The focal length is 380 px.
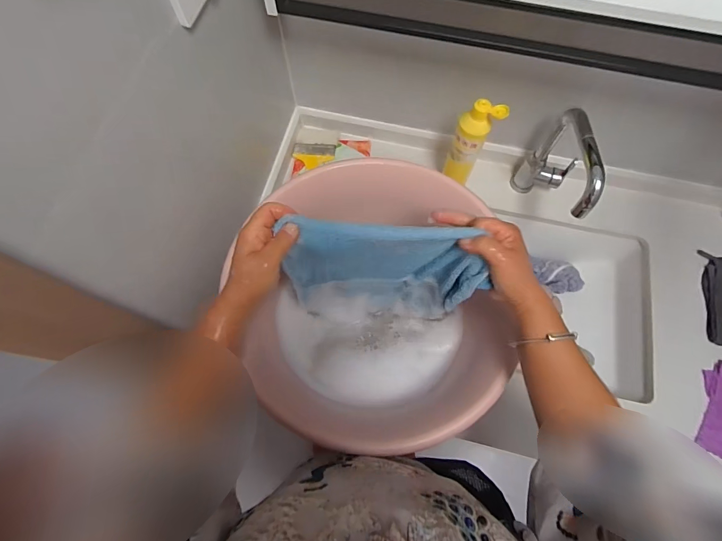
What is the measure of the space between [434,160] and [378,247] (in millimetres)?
475

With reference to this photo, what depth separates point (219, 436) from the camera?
680mm

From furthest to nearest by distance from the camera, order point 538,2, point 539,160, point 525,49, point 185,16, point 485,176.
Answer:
point 485,176 → point 539,160 → point 525,49 → point 538,2 → point 185,16

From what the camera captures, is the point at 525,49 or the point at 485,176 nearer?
the point at 525,49

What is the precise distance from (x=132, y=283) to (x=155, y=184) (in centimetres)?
11.9

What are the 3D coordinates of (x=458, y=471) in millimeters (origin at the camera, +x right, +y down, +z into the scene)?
(141, 292, 546)

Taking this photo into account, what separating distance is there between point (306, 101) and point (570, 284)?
70.4cm

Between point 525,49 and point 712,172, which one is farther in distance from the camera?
point 712,172

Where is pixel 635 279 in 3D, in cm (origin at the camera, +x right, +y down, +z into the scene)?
(56.1, 1.8, 77.1)

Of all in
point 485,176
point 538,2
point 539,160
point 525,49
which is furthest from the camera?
point 485,176

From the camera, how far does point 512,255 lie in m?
0.40

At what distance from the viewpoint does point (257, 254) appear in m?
0.39

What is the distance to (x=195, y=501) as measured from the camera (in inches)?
24.84

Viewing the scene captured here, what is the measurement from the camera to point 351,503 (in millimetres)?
318

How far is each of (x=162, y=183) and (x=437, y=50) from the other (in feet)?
1.97

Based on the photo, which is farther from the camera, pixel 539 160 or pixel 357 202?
pixel 539 160

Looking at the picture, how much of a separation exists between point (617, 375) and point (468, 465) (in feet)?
1.28

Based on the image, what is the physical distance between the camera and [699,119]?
718mm

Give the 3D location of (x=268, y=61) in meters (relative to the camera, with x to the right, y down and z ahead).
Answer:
(-0.161, -0.365, 0.659)

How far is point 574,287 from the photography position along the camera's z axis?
820mm

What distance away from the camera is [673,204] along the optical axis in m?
0.80

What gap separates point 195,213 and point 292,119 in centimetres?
38.4

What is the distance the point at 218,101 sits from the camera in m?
0.52
